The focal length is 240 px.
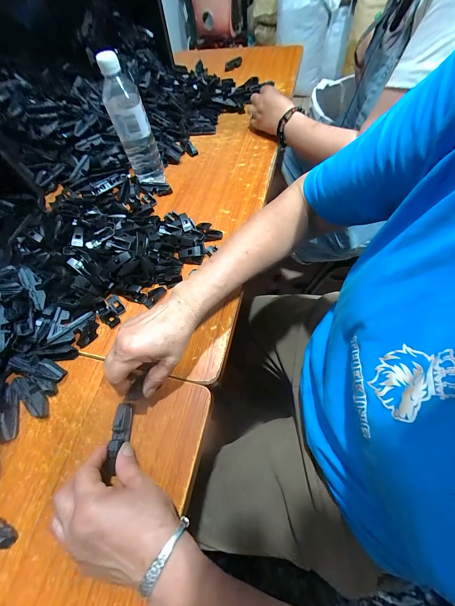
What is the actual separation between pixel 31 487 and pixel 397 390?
0.415m

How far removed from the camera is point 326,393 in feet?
0.982

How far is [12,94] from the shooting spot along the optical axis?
583 mm

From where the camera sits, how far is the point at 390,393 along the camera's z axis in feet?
0.654

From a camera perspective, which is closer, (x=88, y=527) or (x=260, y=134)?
(x=88, y=527)

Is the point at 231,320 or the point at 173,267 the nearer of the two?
the point at 231,320

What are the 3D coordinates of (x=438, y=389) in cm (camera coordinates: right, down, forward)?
(14.2, 5.9, 16.1)

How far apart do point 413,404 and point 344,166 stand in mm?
228

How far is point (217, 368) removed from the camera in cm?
33.1

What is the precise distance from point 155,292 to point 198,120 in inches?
21.26

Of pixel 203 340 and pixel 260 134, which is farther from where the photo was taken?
pixel 260 134

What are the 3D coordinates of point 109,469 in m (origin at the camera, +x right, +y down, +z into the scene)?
(-0.132, 0.185, 0.266)

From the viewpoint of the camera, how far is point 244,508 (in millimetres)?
349

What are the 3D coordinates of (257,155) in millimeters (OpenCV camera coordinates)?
(72, -355, 574)

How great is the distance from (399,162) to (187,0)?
2641 mm

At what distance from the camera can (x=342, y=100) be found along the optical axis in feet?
3.250

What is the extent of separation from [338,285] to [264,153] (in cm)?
50.8

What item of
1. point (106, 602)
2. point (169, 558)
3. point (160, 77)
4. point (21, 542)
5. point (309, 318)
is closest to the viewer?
point (169, 558)

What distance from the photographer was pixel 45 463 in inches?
11.78

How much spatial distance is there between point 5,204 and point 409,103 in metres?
0.694

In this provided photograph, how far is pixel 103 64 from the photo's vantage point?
1.263 ft

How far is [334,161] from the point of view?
26.4 centimetres

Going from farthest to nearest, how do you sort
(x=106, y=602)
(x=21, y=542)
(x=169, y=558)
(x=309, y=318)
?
(x=309, y=318) → (x=21, y=542) → (x=106, y=602) → (x=169, y=558)
